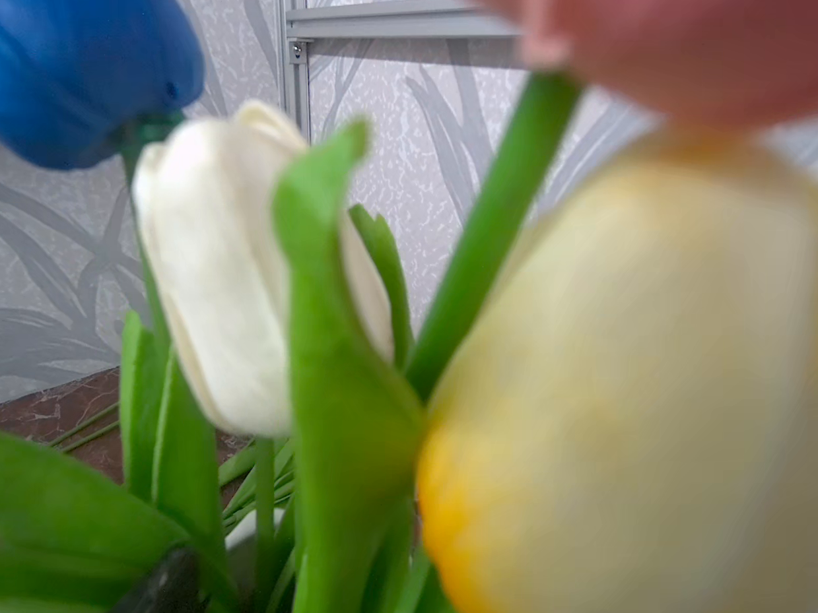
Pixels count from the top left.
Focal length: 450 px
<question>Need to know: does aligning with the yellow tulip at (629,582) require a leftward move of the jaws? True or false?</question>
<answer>False</answer>
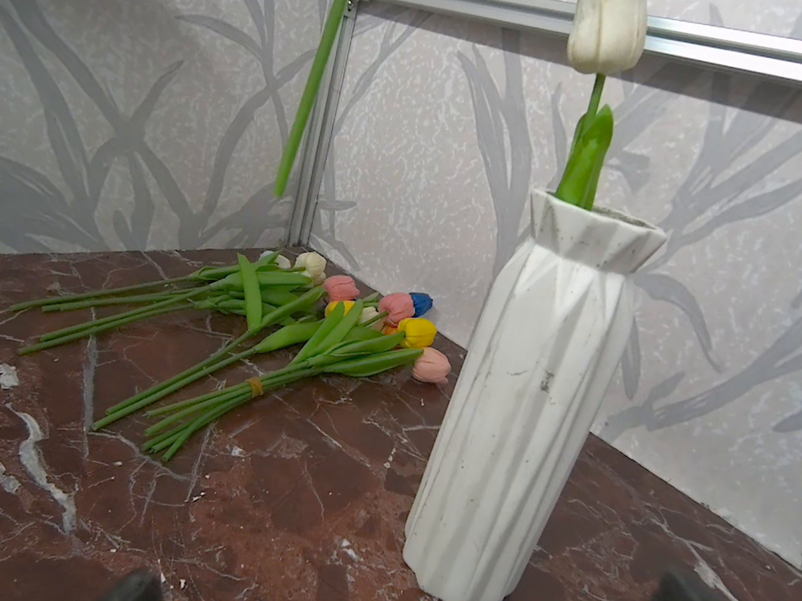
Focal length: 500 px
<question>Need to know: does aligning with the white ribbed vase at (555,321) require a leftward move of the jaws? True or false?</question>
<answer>False</answer>
